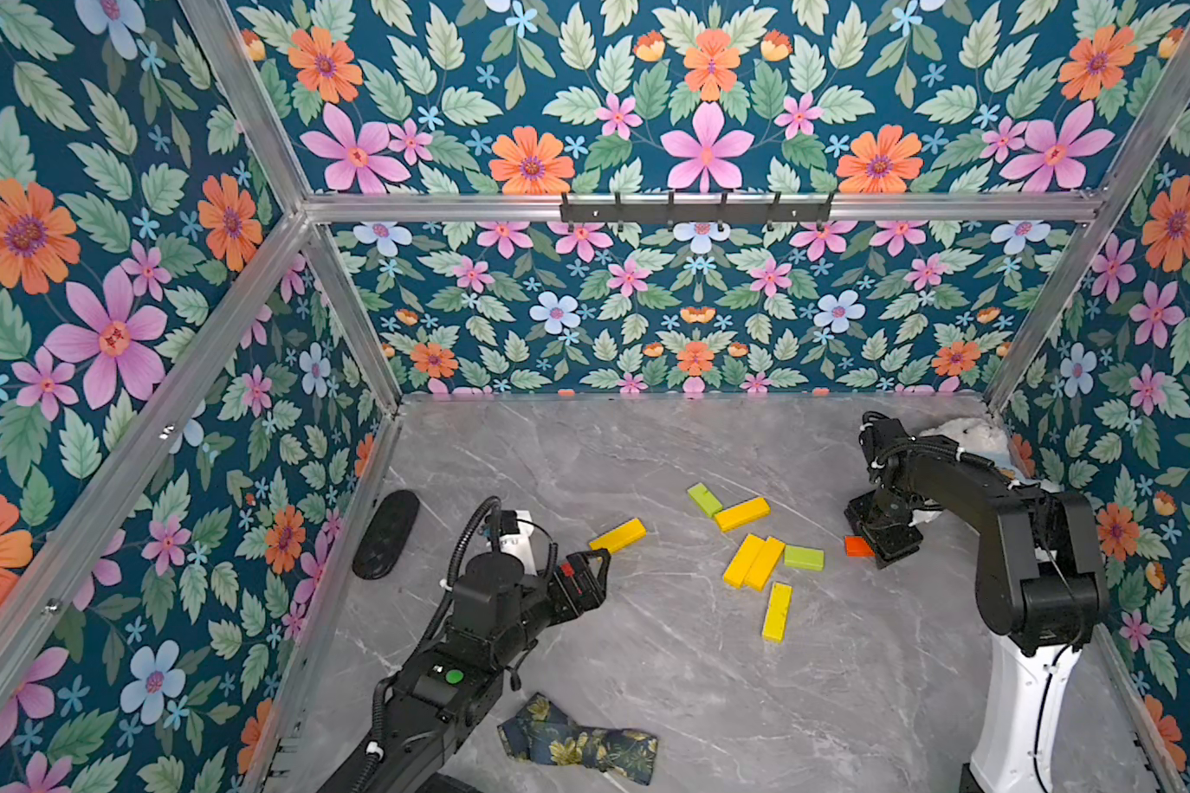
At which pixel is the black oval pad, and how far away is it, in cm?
(392, 515), 101.9 cm
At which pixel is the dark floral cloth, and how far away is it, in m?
(540, 731), 0.807 m
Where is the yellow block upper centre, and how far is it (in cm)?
(753, 510), 105.6 cm
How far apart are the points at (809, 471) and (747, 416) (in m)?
0.16
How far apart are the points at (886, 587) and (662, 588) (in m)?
0.34
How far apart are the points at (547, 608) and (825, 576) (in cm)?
47.2
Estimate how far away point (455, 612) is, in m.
0.60
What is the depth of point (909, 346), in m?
1.18
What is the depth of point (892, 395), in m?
1.26
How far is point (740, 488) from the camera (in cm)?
109.0
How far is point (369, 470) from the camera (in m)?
1.18
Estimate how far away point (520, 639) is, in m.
0.67
